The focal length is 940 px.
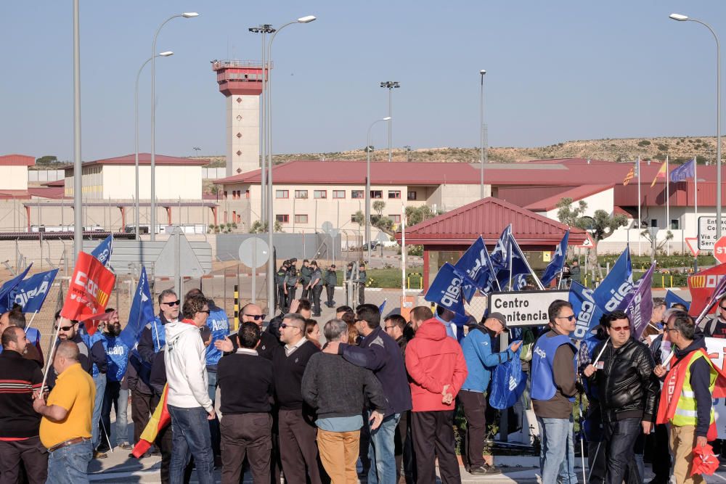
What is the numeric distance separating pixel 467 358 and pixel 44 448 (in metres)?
4.27

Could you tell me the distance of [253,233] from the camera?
6050 cm

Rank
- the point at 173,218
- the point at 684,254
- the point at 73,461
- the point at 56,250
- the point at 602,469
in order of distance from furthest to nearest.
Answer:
the point at 173,218 > the point at 684,254 > the point at 56,250 > the point at 602,469 > the point at 73,461

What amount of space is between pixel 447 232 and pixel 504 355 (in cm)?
1447

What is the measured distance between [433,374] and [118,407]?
15.6 feet

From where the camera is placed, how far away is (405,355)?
8.91 metres

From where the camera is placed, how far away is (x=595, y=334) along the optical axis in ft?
35.9

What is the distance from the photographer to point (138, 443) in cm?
870

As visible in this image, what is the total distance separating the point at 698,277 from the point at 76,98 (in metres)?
9.84

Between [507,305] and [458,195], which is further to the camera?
[458,195]

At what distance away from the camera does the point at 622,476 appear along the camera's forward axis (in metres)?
8.12

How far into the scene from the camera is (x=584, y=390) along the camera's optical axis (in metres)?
8.80

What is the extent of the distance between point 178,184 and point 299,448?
233 ft

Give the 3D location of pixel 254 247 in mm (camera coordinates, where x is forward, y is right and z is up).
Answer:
(18578, -2143, -115)

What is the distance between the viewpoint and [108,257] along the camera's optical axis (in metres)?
12.3

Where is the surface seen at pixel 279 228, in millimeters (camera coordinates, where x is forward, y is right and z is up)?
(70500, -6230, 1034)

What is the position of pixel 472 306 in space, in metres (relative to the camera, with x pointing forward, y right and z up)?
(22.70, 2.64, -1.56)

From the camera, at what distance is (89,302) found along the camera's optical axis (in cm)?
945

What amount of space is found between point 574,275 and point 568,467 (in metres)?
19.2

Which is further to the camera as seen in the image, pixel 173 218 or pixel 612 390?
pixel 173 218

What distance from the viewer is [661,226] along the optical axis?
2562 inches

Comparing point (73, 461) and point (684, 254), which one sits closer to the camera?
point (73, 461)

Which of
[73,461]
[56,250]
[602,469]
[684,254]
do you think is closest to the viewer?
[73,461]
